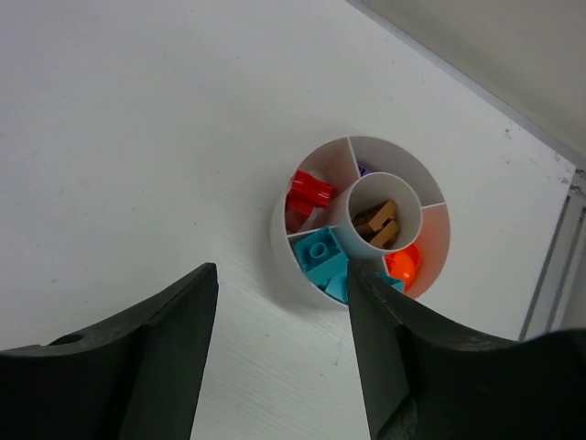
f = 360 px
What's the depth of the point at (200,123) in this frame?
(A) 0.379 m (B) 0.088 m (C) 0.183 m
(A) 0.379 m
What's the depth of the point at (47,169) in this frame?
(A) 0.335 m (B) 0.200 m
(A) 0.335 m
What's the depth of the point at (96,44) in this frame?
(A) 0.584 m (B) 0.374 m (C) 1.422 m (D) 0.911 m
(B) 0.374 m
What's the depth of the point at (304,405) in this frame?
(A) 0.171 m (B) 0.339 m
(B) 0.339 m
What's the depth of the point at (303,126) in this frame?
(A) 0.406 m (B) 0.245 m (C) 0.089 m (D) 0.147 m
(A) 0.406 m
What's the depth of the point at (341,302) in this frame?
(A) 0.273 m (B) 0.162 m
(A) 0.273 m
